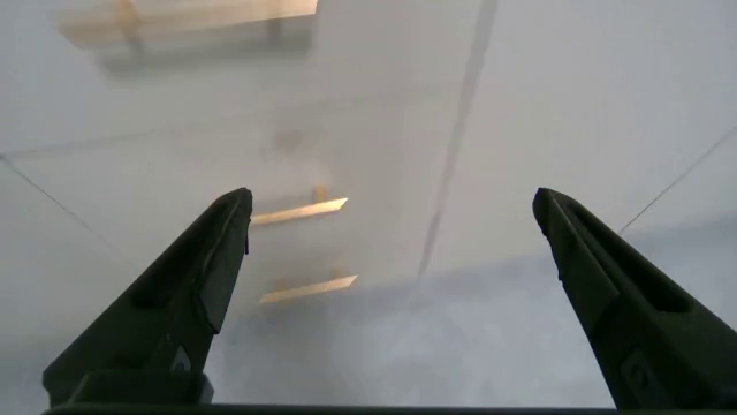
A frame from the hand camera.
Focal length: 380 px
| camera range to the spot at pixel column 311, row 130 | 0.370 m |
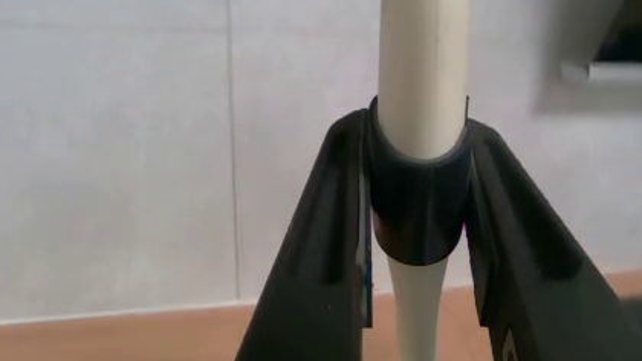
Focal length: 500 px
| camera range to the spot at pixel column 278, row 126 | 0.657 m |
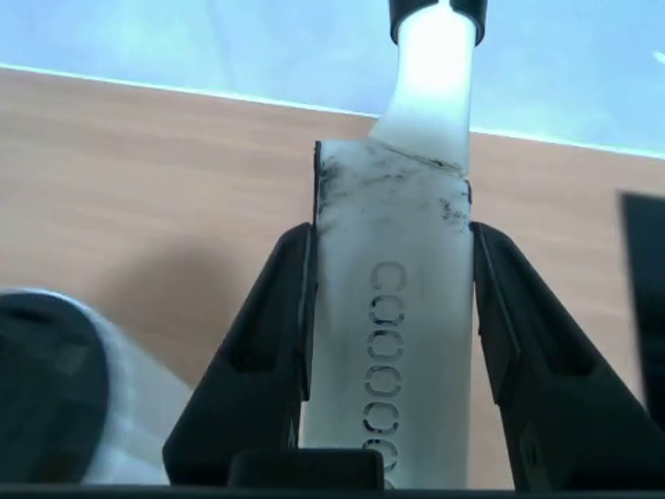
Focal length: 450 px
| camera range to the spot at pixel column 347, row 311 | 0.115 m |
